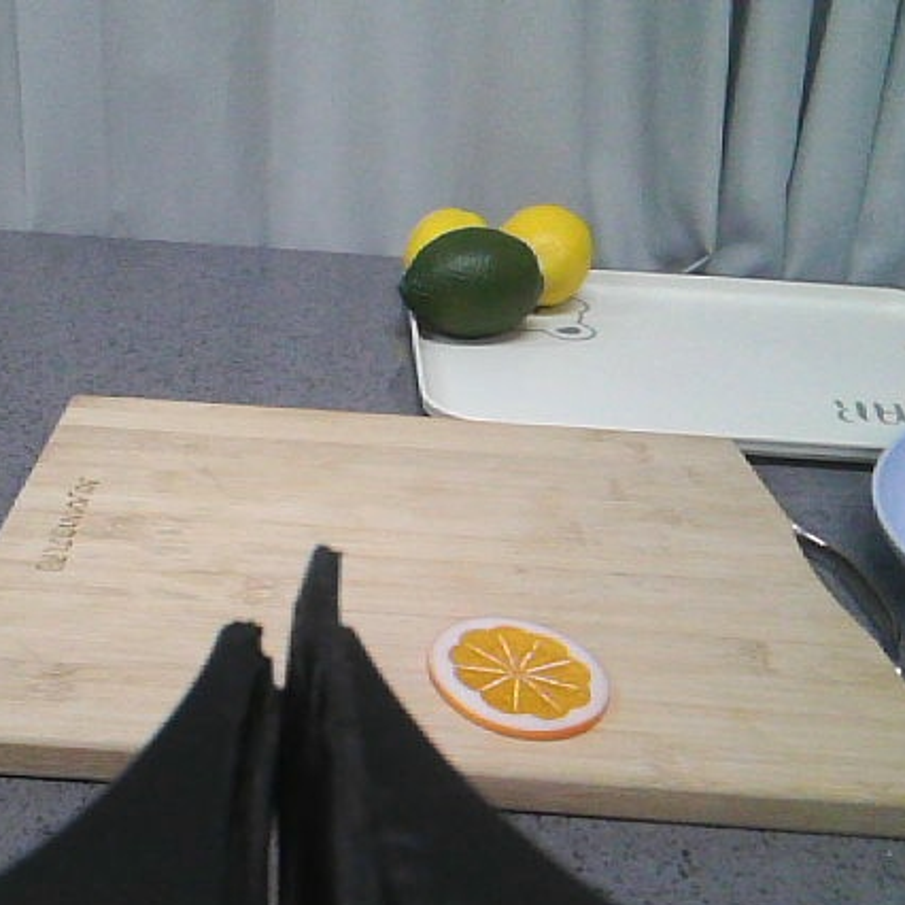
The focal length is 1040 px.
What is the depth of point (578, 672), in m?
0.35
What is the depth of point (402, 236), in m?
0.81
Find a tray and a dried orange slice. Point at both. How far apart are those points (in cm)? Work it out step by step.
Tray: pixel (791, 370), depth: about 63.5 cm
Dried orange slice: pixel (513, 674), depth: about 34.6 cm
Offset in the image plane: about 26.0 cm
Depth offset = 63.5 - 34.6 = 28.9 cm
Total distance = sqrt(offset in the image plane^2 + depth offset^2) = sqrt(26.0^2 + 28.9^2) = 38.9 cm
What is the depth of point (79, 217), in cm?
80.9
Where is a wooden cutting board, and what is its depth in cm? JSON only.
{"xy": [166, 521], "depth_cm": 42.4}
